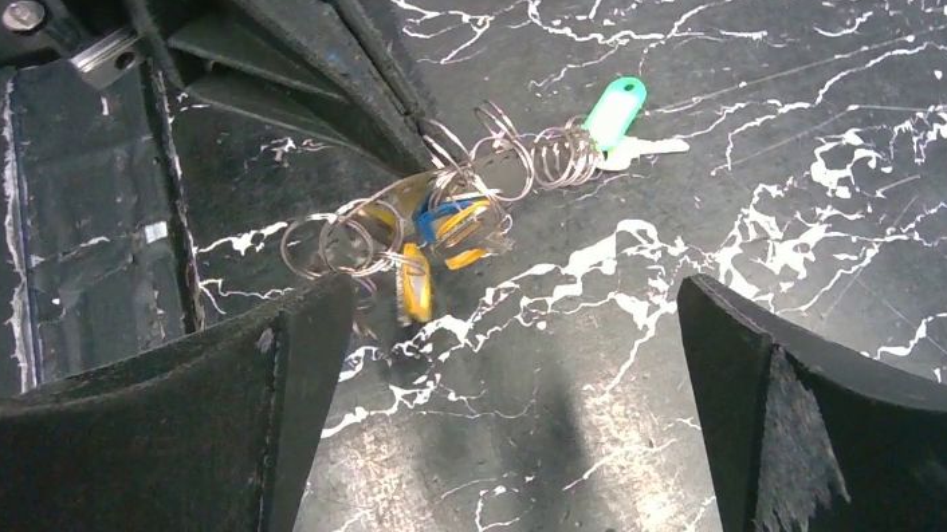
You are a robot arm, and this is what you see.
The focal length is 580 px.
(1) How far does the hand have to reach forward to get level with the green tag? (in cm) Leave out the unit.
Solution: 16
(2) Does the end effector have to travel left to line up with the green tag? (Y/N)
Solution: N
